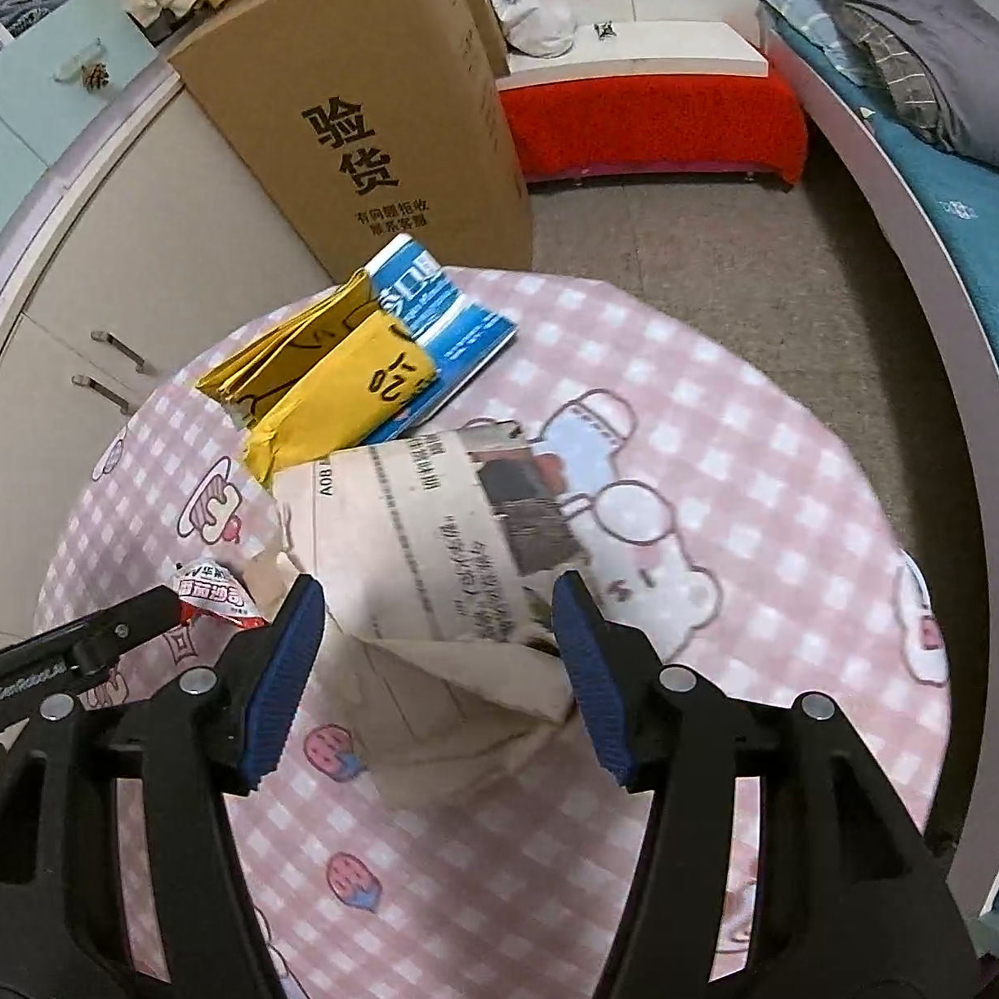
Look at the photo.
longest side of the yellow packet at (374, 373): 8.5 cm
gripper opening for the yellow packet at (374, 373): 3.5 cm
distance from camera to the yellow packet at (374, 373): 19.9 cm
